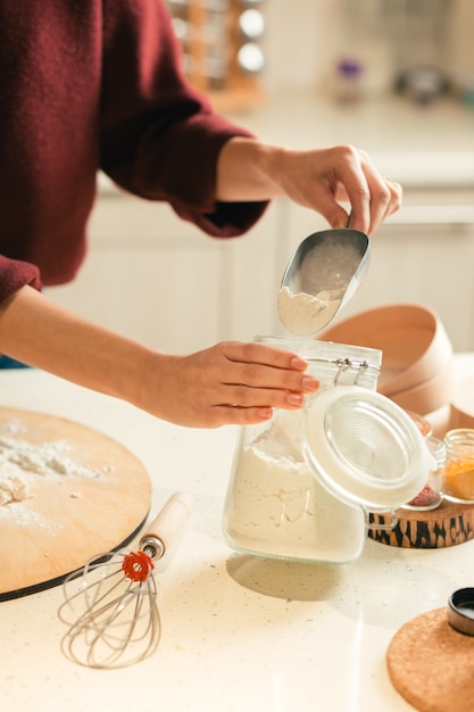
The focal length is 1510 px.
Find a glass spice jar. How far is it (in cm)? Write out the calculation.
Location: (433, 480)
Endpoints: (423, 511), (441, 440)
Apparent size = sqrt((441 - 423)^2 + (511 - 440)^2) = 73 px
Actual size: about 7.2 cm
Depth = focal length * actual size / apparent size = 1510 * 7.2 / 73 = 148.9 cm
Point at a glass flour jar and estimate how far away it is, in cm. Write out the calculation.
Location: (323, 462)
Endpoints: (264, 555), (380, 353)
Apparent size = sqrt((380 - 264)^2 + (555 - 353)^2) = 233 px
Actual size: about 21.2 cm
Depth = focal length * actual size / apparent size = 1510 * 21.2 / 233 = 137.4 cm
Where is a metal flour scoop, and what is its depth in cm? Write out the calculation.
Location: (322, 279)
Endpoints: (287, 329), (356, 230)
Apparent size = sqrt((356 - 287)^2 + (329 - 230)^2) = 121 px
Actual size: about 12.1 cm
Depth = focal length * actual size / apparent size = 1510 * 12.1 / 121 = 151.0 cm
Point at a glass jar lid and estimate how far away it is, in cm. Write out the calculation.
Location: (364, 448)
Endpoints: (310, 402), (417, 493)
Apparent size = sqrt((417 - 310)^2 + (493 - 402)^2) = 140 px
Actual size: about 12.3 cm
Depth = focal length * actual size / apparent size = 1510 * 12.3 / 140 = 132.7 cm
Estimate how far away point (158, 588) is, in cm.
140.6
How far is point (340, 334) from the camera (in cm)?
181.1
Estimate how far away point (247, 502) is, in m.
1.40
